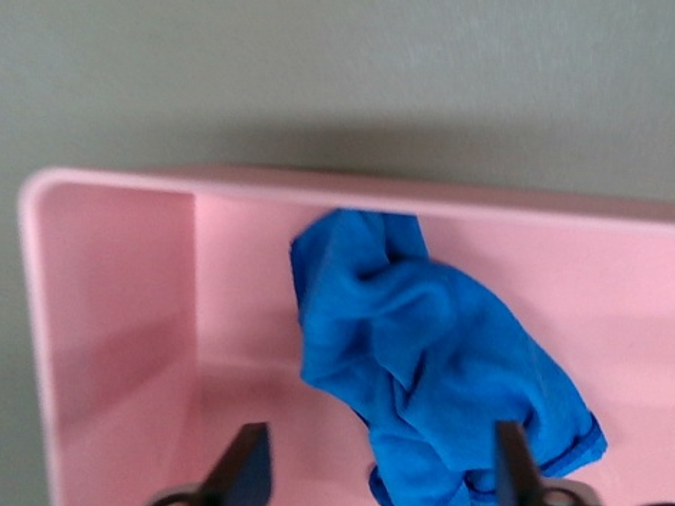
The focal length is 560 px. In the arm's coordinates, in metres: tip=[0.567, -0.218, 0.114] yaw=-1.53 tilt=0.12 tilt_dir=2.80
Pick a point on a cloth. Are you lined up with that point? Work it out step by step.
Cloth: pixel (406, 340)
Going straight down, the gripper lands at: (397, 346)
Offset right in the image: about 0.003 m
Offset up in the image: about 0.002 m
Image right, in the arm's axes = (cos(yaw), sin(yaw)) = (cos(-1.53), sin(-1.53)) = (0.041, -0.999)
Image up, in the arm's axes = (-sin(yaw), cos(yaw)) = (0.999, 0.041)
Move = offset right * image right + offset up * image up = 0.003 * (0.041, -0.999) + 0.002 * (0.999, 0.041) = (0.002, -0.003) m
New position = tip + move = (0.567, -0.218) + (0.002, -0.003) = (0.569, -0.221) m
Distance to move = sqrt(0.002^2 + (-0.003)^2) = 0.004 m
Lined up (within 0.02 m)? 0.004 < 0.02, so yes
